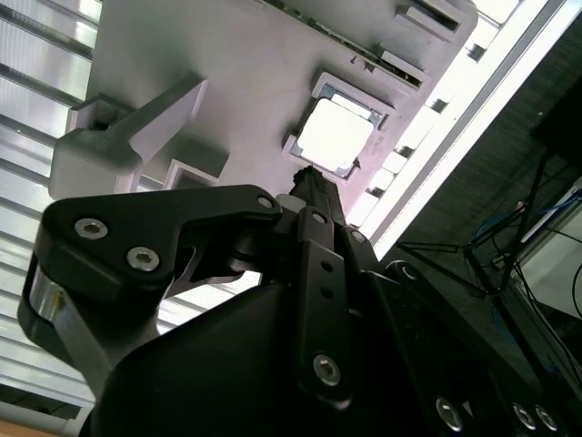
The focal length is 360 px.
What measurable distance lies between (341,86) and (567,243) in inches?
49.25

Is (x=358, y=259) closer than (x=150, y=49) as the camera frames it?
Yes

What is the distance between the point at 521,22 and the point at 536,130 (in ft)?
3.469

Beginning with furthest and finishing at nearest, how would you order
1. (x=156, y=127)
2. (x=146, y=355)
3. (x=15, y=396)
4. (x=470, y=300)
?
(x=470, y=300)
(x=15, y=396)
(x=156, y=127)
(x=146, y=355)

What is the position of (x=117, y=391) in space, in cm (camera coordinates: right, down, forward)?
(-2.6, 2.6, 5.3)

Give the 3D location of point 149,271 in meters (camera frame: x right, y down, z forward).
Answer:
(-0.029, 0.011, 0.073)

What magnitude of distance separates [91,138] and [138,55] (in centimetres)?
13.6

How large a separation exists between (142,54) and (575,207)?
126.8 cm

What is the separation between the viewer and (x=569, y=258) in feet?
3.826

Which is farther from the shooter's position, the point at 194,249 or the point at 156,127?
the point at 156,127

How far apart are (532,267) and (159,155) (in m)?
1.308

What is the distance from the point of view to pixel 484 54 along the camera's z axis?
238 mm

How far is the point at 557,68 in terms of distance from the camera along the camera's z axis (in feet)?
3.265

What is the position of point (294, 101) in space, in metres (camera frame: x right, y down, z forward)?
(0.003, -0.080, 0.254)

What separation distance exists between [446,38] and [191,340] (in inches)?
8.59

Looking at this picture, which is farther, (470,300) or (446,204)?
(470,300)

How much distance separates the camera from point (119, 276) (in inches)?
2.72

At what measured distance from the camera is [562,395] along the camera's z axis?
775 millimetres

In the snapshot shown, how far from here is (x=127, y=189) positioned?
0.459ft

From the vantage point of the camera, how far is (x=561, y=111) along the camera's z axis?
1.039 m

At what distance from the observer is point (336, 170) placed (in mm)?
267

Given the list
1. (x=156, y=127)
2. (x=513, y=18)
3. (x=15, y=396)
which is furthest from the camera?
(x=15, y=396)

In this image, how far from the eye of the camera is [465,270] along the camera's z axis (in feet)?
4.350
